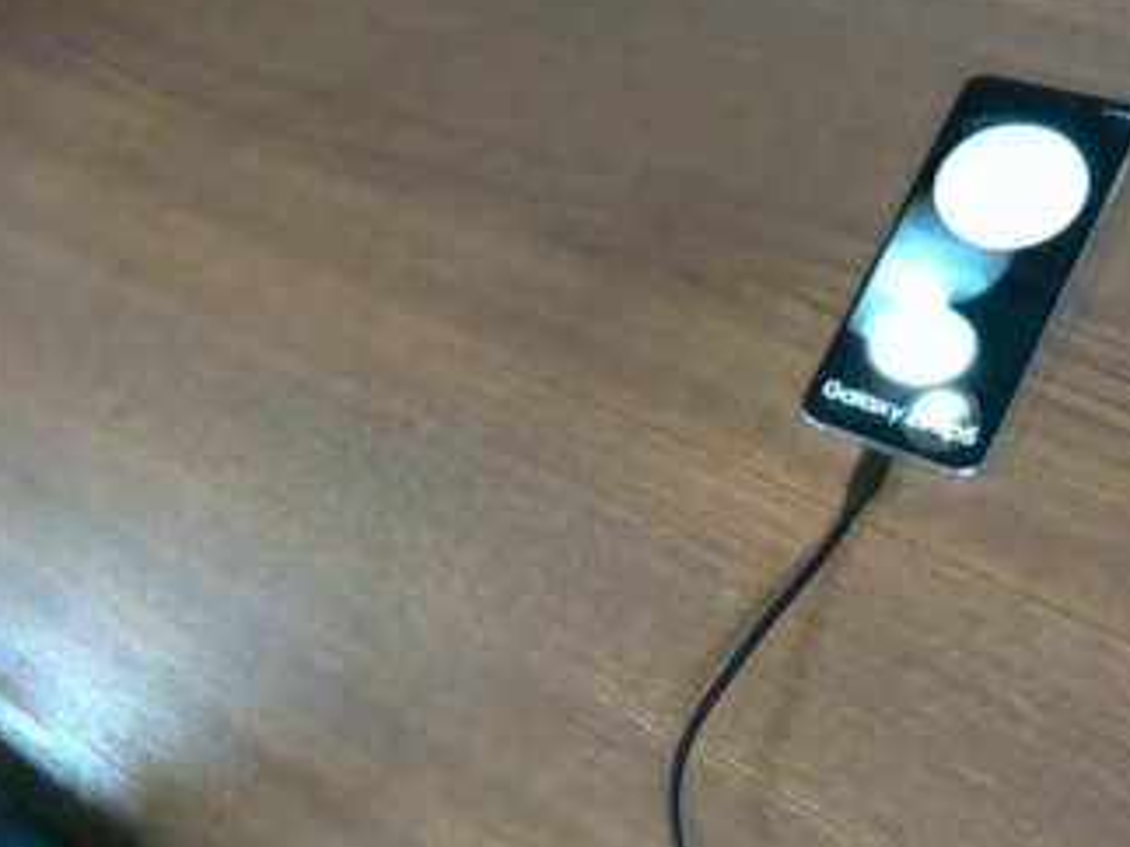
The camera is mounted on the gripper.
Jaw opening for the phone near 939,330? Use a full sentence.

The breadth of the phone near 939,330 is about 70 millimetres.

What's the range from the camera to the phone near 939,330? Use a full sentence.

The camera sees the phone near 939,330 at a depth of 429 millimetres.

